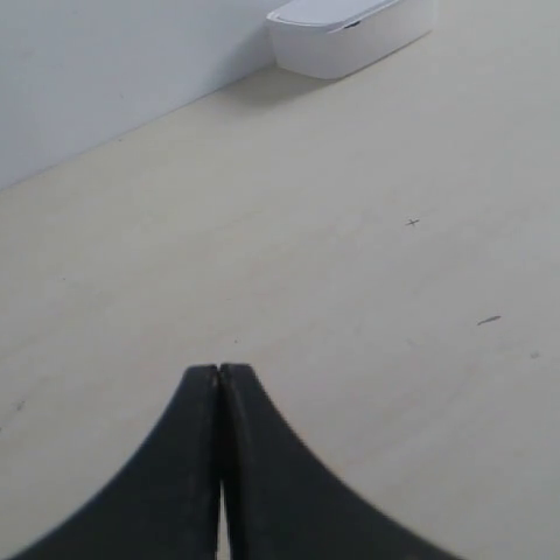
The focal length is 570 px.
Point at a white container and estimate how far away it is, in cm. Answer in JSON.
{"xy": [324, 40], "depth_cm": 62.0}
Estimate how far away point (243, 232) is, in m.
0.463
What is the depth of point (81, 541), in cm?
6.0
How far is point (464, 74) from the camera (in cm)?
57.6
